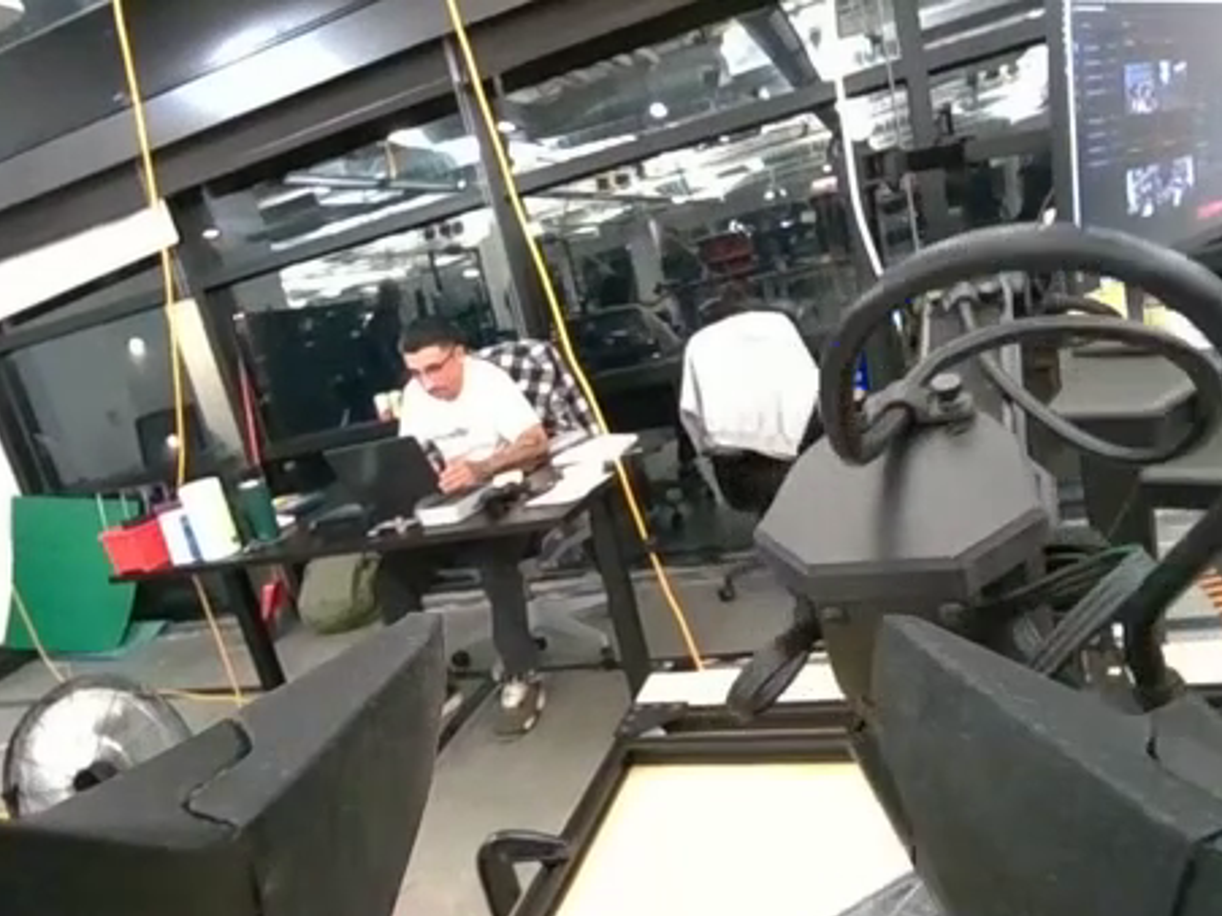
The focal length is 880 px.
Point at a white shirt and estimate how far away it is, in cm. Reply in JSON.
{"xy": [751, 378], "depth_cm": 324.7}
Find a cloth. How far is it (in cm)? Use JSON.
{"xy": [554, 402], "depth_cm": 299.1}
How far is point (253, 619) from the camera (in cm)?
297.1
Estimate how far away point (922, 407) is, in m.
0.238
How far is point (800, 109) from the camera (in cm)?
331.4
